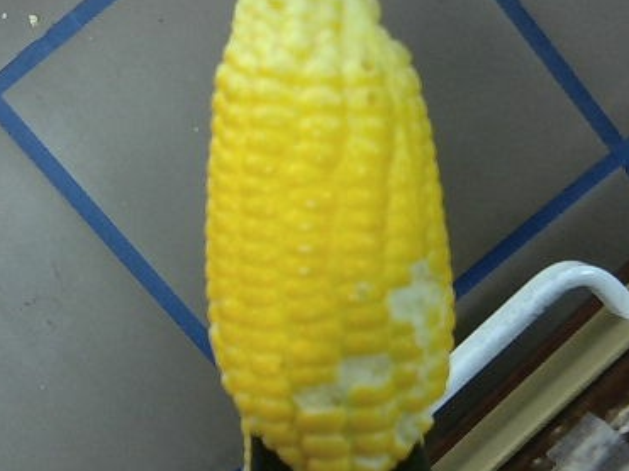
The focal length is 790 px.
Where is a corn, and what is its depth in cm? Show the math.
Position in the image: (328, 270)
Edges: (207, 229), (445, 229)
Span in the image = 445 − 207 = 238 px
Actual span ≈ 4.0 cm
Distance = focal length × actual span / span in the image = 790 × 4.0 / 238 = 13.3 cm
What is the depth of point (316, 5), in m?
0.127
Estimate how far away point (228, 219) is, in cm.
12.8
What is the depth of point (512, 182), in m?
0.428
